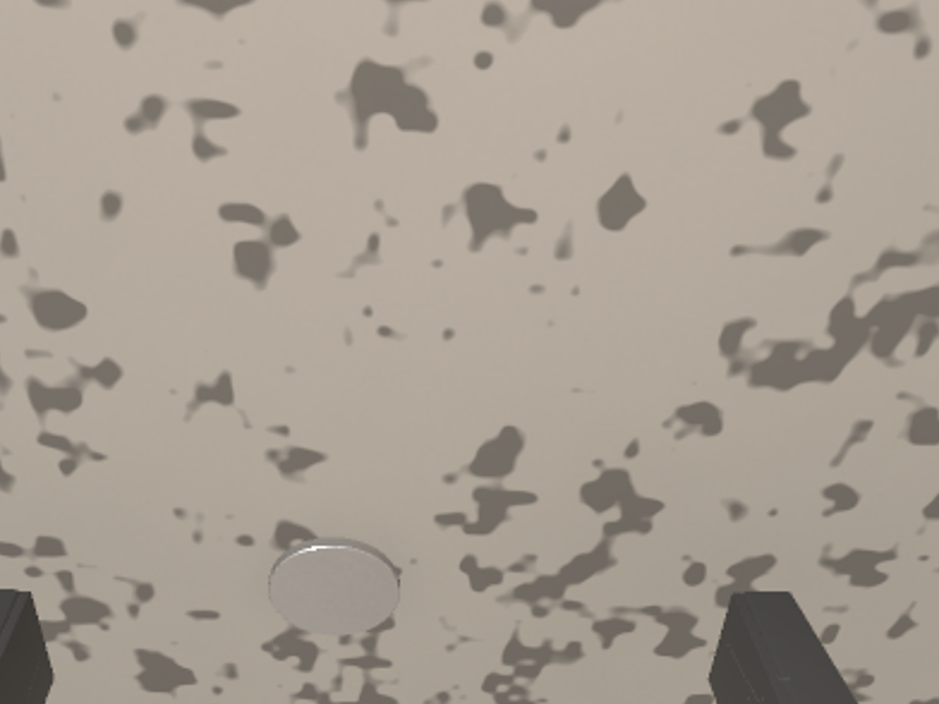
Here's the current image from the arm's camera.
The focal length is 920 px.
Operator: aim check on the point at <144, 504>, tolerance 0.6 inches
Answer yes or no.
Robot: No
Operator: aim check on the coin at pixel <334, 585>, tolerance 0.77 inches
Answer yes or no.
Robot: Yes
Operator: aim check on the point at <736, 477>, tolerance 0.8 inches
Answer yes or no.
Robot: No
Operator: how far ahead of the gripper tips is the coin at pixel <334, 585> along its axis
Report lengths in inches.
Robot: 0.5 inches
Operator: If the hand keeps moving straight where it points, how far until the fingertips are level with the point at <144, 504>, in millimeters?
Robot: 14 millimeters
